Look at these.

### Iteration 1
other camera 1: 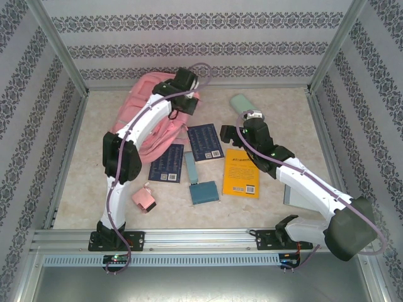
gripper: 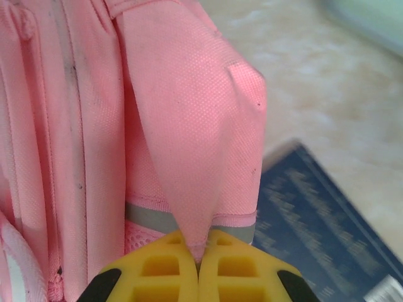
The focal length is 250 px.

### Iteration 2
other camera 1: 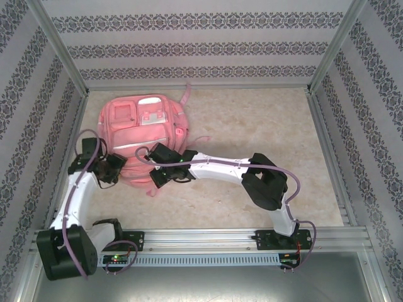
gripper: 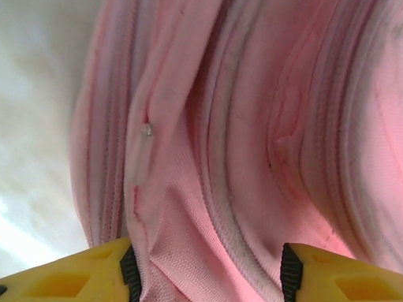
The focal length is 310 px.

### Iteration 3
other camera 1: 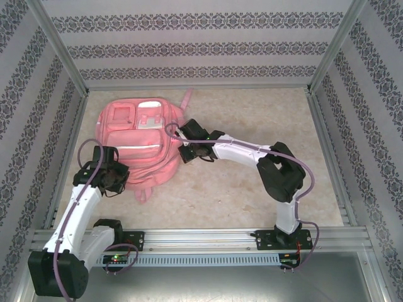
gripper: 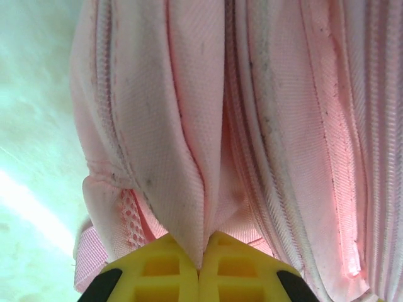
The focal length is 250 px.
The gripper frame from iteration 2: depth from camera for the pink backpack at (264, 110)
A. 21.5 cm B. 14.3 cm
B. 14.3 cm
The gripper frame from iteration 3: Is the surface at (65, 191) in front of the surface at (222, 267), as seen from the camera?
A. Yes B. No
B. No
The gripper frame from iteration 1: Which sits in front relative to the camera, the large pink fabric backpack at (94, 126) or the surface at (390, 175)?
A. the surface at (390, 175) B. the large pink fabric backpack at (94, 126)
B. the large pink fabric backpack at (94, 126)
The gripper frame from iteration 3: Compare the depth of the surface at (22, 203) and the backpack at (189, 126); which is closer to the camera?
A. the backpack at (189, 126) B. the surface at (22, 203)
A. the backpack at (189, 126)
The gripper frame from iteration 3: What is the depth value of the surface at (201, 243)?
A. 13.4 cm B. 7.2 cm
B. 7.2 cm
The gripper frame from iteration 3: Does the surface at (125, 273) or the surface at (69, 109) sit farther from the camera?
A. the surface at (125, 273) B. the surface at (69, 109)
B. the surface at (69, 109)
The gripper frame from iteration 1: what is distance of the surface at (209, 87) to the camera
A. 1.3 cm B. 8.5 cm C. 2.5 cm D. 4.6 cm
B. 8.5 cm
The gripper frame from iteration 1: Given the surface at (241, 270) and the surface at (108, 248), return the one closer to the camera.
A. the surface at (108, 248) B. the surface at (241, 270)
B. the surface at (241, 270)
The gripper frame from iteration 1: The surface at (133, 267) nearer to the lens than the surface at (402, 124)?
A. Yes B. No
A. Yes
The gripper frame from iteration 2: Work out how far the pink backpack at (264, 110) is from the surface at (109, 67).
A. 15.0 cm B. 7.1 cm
B. 7.1 cm
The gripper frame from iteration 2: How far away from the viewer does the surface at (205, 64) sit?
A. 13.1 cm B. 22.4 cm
A. 13.1 cm
